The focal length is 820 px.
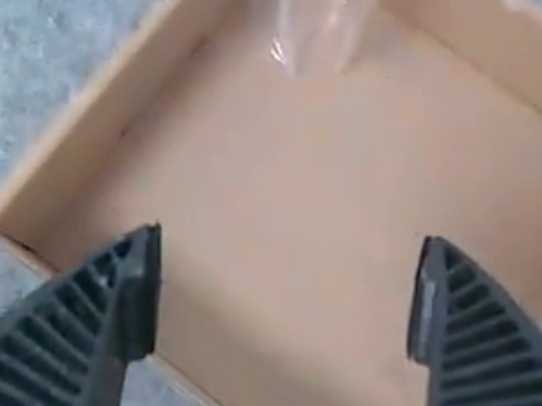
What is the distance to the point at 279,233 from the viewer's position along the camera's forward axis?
0.344m

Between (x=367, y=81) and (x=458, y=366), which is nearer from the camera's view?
(x=458, y=366)

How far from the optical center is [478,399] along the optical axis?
0.327ft

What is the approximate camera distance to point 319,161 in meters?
0.353

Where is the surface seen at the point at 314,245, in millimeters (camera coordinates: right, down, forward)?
(18, 18, 345)

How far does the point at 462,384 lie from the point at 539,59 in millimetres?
254

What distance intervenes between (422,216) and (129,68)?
0.139m

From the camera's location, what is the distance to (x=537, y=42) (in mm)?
320

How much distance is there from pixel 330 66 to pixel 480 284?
24.1 centimetres

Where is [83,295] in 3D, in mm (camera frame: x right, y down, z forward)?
(-26, 13, 117)

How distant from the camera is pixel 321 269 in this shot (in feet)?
1.124

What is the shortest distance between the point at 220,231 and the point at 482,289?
226 millimetres

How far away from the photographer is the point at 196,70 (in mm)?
354

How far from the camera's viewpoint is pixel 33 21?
0.355 meters

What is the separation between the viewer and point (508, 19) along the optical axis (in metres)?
0.318

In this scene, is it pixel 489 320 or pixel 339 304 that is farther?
pixel 339 304

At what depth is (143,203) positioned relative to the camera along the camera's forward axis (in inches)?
13.32

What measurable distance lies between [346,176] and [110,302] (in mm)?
243

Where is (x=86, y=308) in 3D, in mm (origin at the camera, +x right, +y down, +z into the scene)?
(-26, 14, 116)

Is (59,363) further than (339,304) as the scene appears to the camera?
No

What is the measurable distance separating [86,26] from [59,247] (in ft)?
0.330
